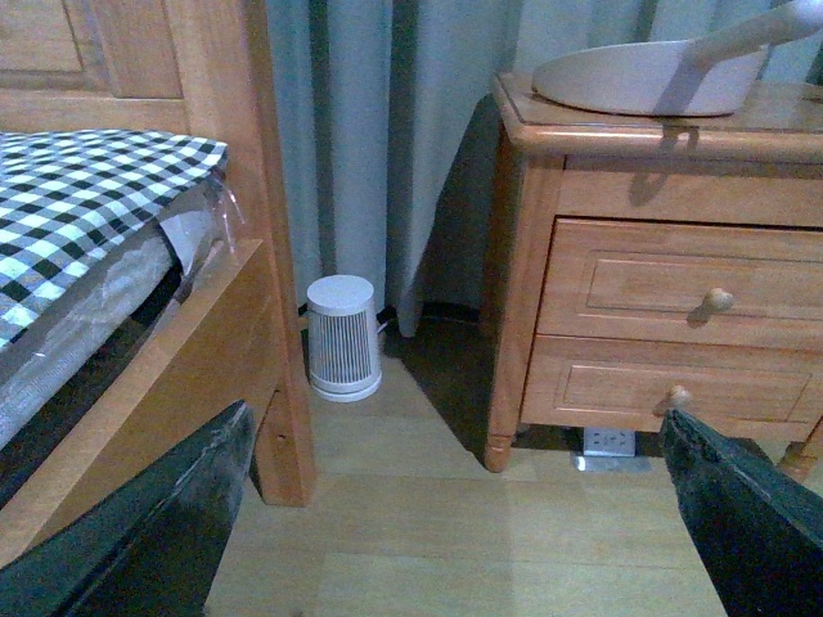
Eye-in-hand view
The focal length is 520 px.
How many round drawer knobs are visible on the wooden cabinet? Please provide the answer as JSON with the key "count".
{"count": 2}
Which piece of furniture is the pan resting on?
On top of the wooden cabinet.
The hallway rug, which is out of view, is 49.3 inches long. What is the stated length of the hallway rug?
49.3 inches
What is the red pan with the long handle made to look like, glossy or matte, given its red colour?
The pan is white, not red.
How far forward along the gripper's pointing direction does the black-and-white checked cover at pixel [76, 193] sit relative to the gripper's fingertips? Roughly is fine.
roughly 9 inches
